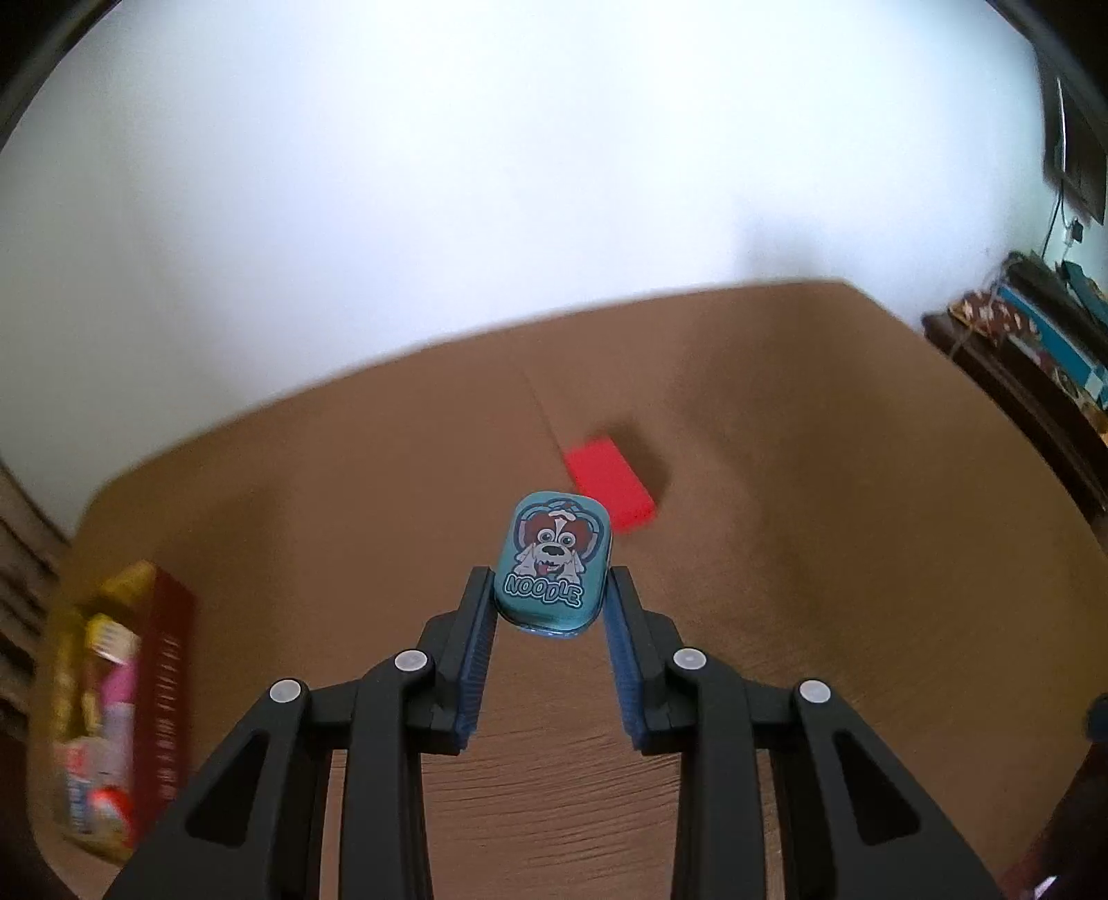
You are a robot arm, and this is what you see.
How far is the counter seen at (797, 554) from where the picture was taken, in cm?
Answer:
It's 18.5 centimeters away.
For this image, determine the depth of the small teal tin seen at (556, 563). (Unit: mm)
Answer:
Depth: 110 millimeters.
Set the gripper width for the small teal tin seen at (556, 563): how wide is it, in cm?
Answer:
I'd say 2.9 centimeters.
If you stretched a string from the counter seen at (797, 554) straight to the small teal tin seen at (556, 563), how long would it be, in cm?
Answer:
I'd say 14.5 centimeters.
